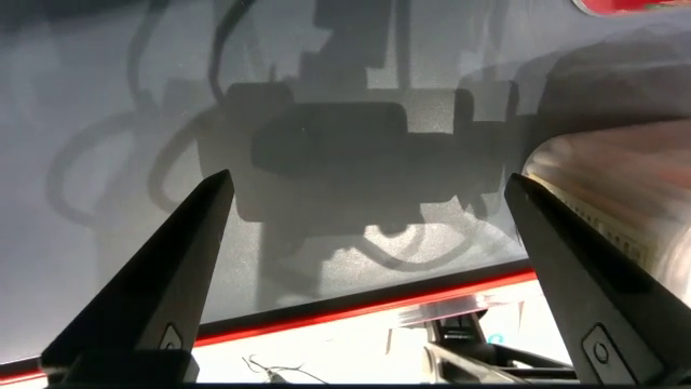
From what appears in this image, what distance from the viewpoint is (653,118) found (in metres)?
0.145

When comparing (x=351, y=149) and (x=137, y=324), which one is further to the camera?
(x=351, y=149)

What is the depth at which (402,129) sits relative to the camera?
0.142 m

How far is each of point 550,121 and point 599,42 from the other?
0.106 feet

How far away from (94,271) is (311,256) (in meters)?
0.097

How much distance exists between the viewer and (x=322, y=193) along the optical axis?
5.89 inches

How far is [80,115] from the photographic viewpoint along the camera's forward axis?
13.9cm

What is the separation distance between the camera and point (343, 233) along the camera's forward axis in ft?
0.507

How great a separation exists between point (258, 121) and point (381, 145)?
0.163ft

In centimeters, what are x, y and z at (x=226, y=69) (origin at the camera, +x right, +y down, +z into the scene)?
(-4.3, -4.9, 13.4)

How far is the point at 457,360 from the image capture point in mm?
647

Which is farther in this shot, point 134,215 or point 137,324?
point 134,215

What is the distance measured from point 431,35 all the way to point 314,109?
51 mm

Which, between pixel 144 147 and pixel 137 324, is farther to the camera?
pixel 144 147

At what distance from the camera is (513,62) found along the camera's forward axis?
0.442ft

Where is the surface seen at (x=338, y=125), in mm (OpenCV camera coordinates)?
(-1, -29, 141)

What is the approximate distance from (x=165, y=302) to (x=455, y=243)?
0.121 m

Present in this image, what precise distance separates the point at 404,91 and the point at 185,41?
0.084 meters

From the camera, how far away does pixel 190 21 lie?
0.129 meters

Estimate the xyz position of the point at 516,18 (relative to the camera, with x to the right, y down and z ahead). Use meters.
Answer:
(0.065, -0.067, 0.130)

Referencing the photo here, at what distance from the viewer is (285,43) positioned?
0.433 feet
